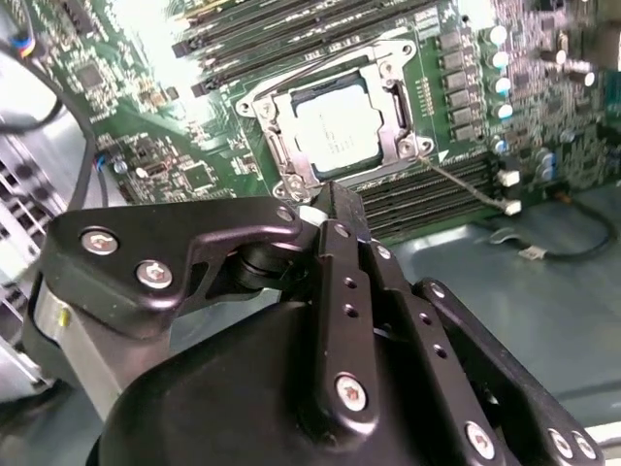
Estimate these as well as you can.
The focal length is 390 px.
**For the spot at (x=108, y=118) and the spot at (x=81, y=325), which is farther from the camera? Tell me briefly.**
Farther: the spot at (x=108, y=118)

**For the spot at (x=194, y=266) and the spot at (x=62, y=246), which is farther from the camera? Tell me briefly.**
Farther: the spot at (x=194, y=266)

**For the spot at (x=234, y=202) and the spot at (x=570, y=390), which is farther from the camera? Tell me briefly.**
Farther: the spot at (x=570, y=390)

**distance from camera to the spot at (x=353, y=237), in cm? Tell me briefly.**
Roughly 12.4 cm from the viewpoint.

